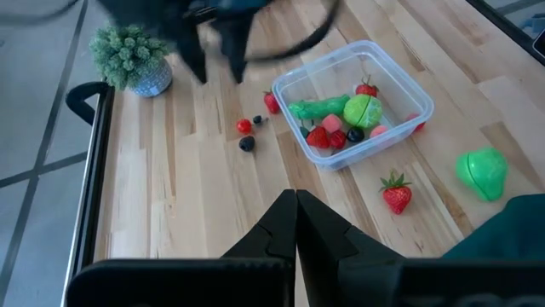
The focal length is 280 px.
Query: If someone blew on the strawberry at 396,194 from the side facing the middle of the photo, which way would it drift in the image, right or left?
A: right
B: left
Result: A
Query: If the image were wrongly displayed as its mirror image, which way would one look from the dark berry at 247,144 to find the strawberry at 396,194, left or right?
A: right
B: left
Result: B
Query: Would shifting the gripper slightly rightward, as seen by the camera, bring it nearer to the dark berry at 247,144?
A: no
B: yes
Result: A
